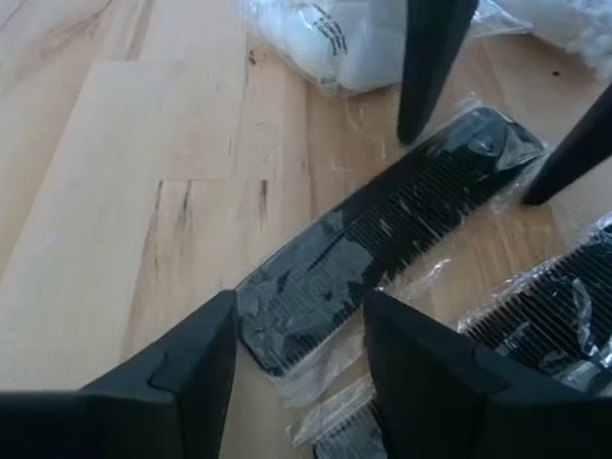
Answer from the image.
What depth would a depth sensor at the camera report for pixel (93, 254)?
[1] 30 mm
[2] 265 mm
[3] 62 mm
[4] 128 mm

[4] 128 mm

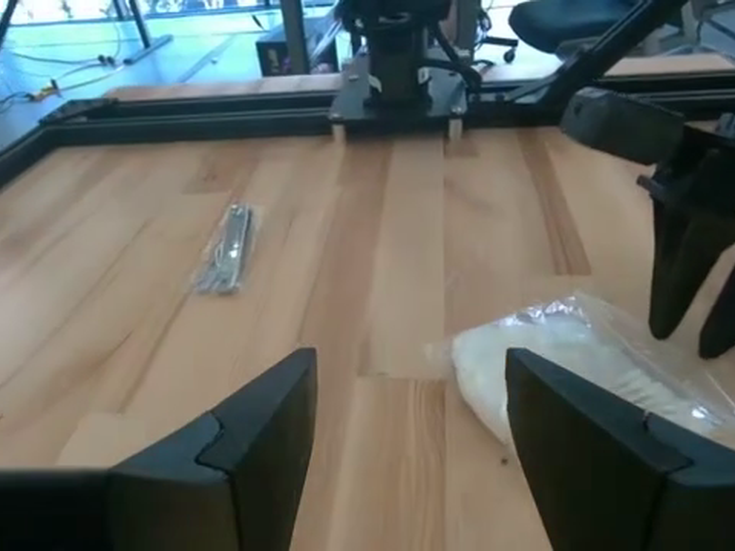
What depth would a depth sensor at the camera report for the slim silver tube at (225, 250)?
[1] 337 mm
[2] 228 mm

[1] 337 mm

